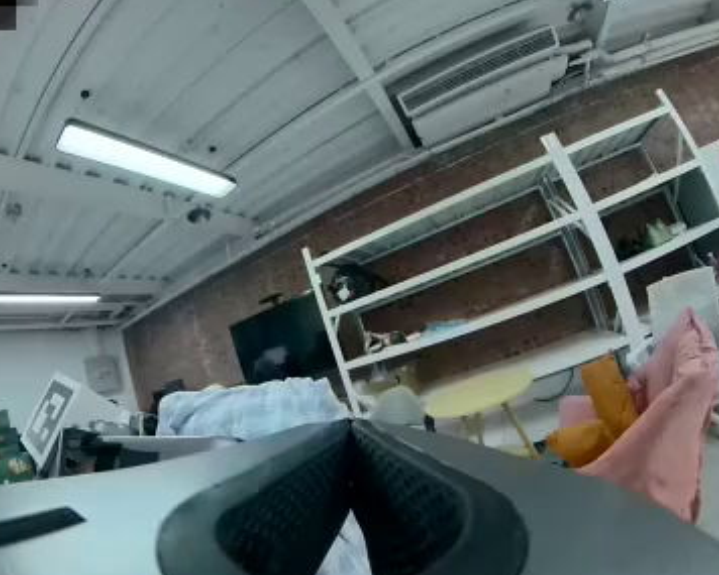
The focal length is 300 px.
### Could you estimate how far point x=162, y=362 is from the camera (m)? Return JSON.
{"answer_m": 4.275}

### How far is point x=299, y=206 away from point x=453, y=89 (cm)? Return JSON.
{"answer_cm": 190.4}

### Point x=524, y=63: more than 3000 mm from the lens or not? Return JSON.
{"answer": false}

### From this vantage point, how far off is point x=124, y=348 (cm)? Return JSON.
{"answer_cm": 484.8}

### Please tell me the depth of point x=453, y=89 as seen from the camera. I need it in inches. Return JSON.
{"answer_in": 75.7}

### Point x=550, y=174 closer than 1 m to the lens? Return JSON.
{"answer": false}

